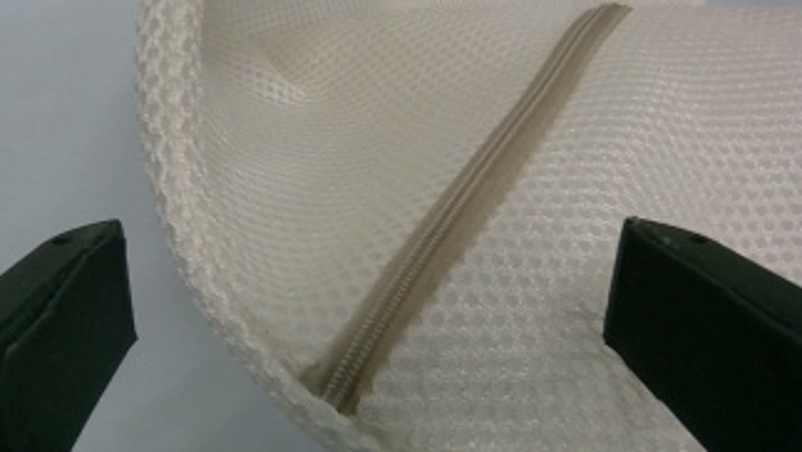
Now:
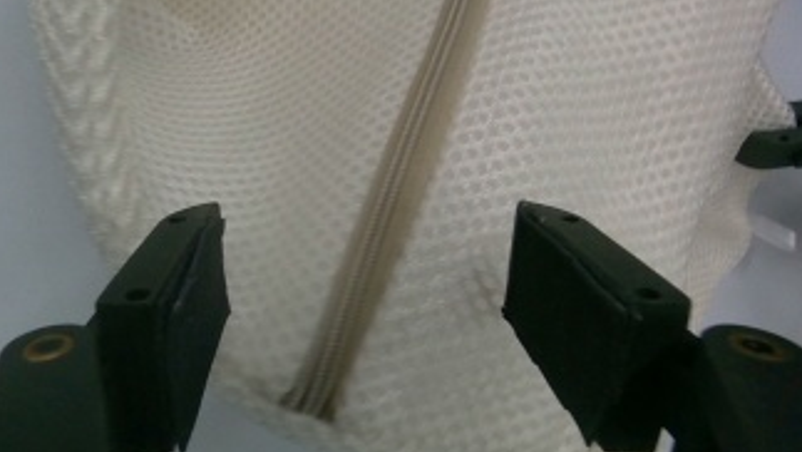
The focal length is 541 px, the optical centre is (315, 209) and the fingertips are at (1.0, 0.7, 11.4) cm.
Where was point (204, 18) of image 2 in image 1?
[314, 87]
